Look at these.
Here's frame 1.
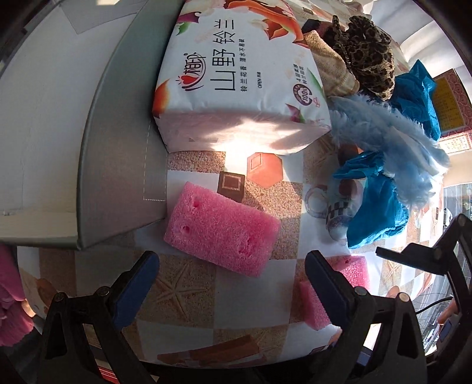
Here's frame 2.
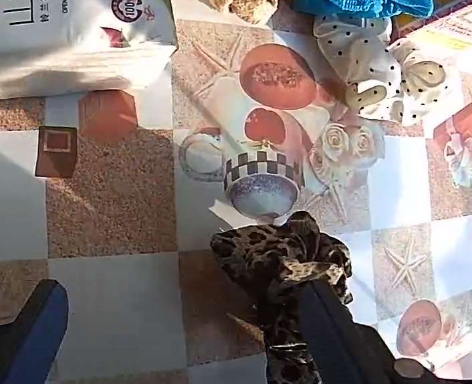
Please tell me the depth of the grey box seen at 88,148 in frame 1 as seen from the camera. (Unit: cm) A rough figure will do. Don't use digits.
Three centimetres
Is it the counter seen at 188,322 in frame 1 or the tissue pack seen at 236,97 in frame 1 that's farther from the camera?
The counter
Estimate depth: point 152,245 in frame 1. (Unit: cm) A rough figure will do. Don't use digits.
Twelve centimetres
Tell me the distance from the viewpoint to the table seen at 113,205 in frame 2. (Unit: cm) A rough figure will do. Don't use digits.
Twenty centimetres
